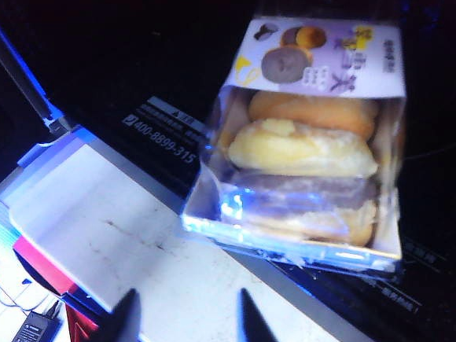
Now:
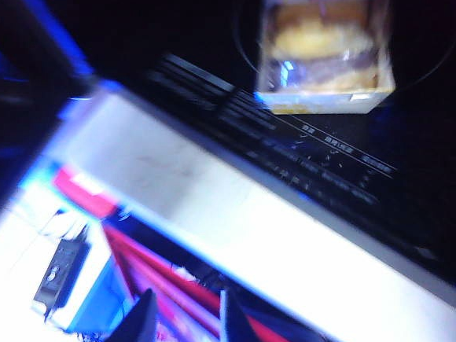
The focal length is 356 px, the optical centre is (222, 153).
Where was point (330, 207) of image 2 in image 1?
[351, 314]
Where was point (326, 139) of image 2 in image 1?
hidden
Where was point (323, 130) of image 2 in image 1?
hidden
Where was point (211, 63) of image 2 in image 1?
[198, 108]
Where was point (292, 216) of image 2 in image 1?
[294, 319]
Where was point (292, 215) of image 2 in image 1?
[293, 318]
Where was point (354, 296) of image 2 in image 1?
out of view
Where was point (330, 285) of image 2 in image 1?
out of view
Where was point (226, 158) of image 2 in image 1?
hidden
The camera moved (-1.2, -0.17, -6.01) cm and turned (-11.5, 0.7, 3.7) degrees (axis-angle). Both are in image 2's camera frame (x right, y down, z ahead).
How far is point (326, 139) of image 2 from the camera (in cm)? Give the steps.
Same point in image 1: hidden, so can't triangulate
Estimated depth ≈ 22.9 cm
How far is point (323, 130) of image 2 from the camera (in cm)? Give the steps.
Same point in image 1: hidden, so can't triangulate
Estimated depth ≈ 23.1 cm
